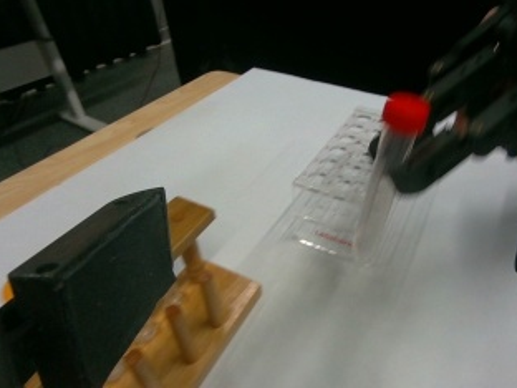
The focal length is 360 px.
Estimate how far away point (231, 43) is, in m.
1.392
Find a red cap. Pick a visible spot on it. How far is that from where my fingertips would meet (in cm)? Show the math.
Where the fingertips would meet: pixel (340, 213), depth ≈ 11.4 cm
Red cap: pixel (406, 110), depth ≈ 16.7 cm
Forward = object depth - fingertip depth = 16.7 - 11.4 = 5.3 cm
Right of the fingertips ≈ 3.5 cm
Down from the fingertips ≈ -4.4 cm
Straight-line distance = sqrt(forward^2 + right^2 + down^2) = sqrt(5.3^2 + 3.5^2 + (-4.4)^2) = 7.7 cm
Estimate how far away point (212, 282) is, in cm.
23.6
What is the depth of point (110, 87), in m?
2.032
